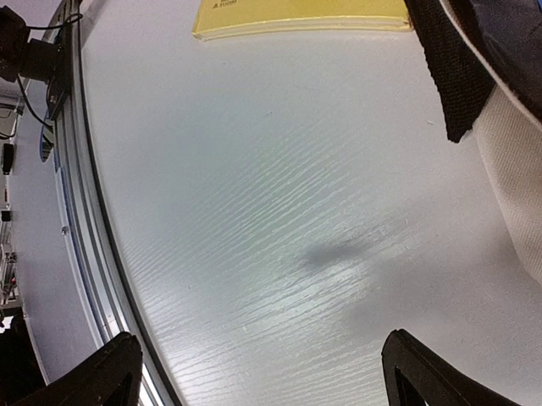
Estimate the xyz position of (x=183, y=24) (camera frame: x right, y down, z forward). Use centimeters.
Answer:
(-7.0, -15.5, 21.2)

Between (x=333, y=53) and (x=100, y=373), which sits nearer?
(x=100, y=373)

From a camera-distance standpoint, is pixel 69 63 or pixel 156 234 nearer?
pixel 156 234

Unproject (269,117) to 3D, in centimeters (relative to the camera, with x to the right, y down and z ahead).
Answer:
(0.3, -5.0, 16.5)

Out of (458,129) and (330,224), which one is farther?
(330,224)

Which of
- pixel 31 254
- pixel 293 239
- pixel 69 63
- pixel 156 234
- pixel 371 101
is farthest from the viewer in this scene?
pixel 31 254

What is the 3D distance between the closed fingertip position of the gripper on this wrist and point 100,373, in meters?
0.057

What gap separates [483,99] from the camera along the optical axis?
0.293ft

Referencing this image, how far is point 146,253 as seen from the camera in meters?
0.224

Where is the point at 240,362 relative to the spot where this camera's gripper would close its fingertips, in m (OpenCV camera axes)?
(-0.018, 0.053, 0.078)

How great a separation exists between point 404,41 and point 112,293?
0.293 m

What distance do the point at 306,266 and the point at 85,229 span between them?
23.7 centimetres

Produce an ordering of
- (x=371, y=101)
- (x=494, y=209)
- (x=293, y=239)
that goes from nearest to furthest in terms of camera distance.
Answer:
(x=494, y=209)
(x=371, y=101)
(x=293, y=239)

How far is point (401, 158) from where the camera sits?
0.414 feet

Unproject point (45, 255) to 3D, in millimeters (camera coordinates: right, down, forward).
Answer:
(-338, 79, 357)

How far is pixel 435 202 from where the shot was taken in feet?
0.385

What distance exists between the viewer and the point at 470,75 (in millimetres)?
90

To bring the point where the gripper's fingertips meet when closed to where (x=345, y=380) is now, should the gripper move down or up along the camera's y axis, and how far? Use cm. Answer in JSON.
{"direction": "down", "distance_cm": 4.5}

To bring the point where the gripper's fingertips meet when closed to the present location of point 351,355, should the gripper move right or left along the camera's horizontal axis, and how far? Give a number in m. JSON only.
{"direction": "right", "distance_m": 0.043}

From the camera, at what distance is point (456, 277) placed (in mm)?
111

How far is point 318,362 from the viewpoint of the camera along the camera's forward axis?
14.5cm

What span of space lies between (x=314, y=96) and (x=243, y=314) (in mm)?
135

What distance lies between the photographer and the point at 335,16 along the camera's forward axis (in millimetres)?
135

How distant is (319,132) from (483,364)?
147 mm

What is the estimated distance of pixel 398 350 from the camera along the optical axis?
0.270 ft

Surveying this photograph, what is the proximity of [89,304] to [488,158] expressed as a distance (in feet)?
1.135

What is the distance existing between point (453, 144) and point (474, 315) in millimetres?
80
